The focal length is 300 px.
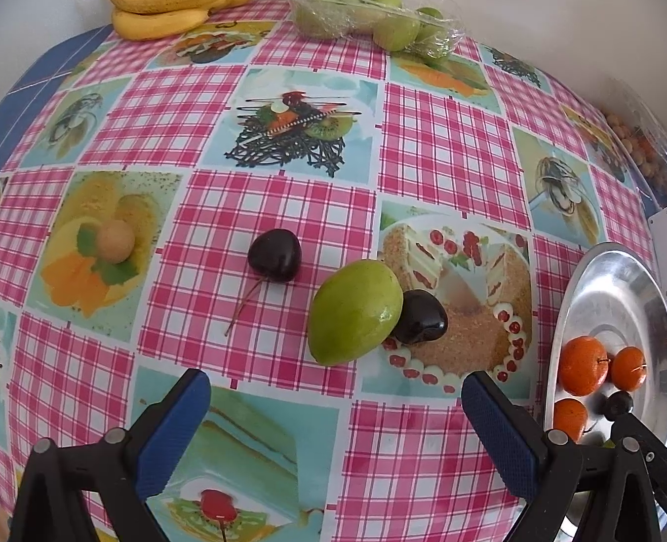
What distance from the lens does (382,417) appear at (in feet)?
0.46

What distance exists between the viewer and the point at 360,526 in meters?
0.12

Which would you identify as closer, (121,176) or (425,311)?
(425,311)

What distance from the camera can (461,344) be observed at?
0.16m

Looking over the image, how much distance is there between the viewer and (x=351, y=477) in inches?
5.05

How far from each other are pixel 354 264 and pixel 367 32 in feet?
0.81

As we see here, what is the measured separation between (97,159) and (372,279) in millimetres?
230

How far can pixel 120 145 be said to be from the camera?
181mm

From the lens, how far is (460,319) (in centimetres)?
16.3

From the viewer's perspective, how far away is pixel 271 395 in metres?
0.14

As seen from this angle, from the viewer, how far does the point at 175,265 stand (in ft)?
0.51

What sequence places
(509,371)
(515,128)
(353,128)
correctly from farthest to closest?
(515,128)
(353,128)
(509,371)

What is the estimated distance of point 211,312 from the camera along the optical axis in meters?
0.15

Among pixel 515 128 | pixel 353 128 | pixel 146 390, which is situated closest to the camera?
pixel 146 390

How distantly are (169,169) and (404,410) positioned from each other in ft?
0.68

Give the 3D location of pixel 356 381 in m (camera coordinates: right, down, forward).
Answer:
(0.012, 0.056, 0.147)

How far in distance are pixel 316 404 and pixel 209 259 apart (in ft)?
0.32

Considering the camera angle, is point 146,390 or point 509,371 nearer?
point 146,390

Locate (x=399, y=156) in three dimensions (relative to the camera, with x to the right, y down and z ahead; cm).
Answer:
(4.6, -8.0, 19.8)

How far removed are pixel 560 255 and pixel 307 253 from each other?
0.19m

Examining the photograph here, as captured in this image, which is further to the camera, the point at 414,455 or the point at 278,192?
the point at 278,192

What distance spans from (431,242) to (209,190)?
141 mm

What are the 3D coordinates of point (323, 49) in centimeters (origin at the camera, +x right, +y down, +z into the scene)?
(-0.9, -21.2, 23.4)
